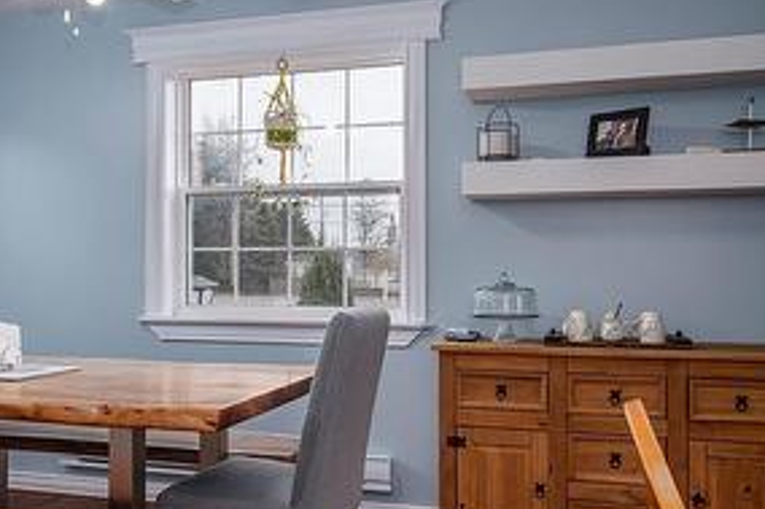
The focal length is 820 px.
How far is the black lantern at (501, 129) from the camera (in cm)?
346.3
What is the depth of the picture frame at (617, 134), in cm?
333.6
